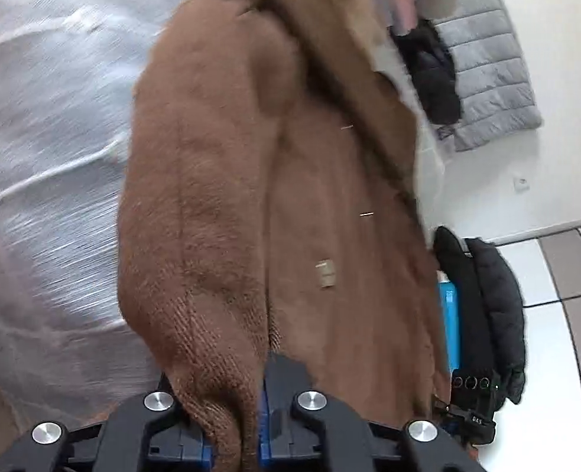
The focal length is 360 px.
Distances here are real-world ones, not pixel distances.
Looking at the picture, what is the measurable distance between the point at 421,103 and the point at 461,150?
2.419 feet

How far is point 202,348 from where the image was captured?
0.08 m

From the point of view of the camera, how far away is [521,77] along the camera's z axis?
169.3 centimetres

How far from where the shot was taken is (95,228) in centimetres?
14.1

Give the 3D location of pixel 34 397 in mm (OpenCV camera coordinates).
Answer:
(-180, 120, 197)

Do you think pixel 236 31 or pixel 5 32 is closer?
pixel 5 32

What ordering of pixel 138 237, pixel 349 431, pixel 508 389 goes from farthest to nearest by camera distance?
pixel 508 389, pixel 138 237, pixel 349 431

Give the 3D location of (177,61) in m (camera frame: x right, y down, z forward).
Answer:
(-0.046, -0.075, 0.138)

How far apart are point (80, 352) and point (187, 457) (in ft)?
0.39

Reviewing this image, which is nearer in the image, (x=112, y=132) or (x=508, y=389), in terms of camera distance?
(x=112, y=132)

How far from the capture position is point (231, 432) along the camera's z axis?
7.6 cm

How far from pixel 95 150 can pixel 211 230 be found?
80mm

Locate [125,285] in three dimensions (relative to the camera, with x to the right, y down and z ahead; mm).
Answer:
(-44, 13, 90)

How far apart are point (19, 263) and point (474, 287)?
0.91 metres

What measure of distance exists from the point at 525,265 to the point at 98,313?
90.89 inches

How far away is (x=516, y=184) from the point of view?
2013mm

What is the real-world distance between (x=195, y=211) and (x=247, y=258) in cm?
2.0

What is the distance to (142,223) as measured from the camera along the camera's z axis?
0.315 ft

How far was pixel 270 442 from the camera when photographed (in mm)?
70

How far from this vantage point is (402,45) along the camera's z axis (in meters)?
1.34

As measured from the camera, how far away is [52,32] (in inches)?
4.82

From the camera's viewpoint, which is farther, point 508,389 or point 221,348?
point 508,389

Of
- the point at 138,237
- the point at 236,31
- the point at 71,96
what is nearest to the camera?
the point at 138,237
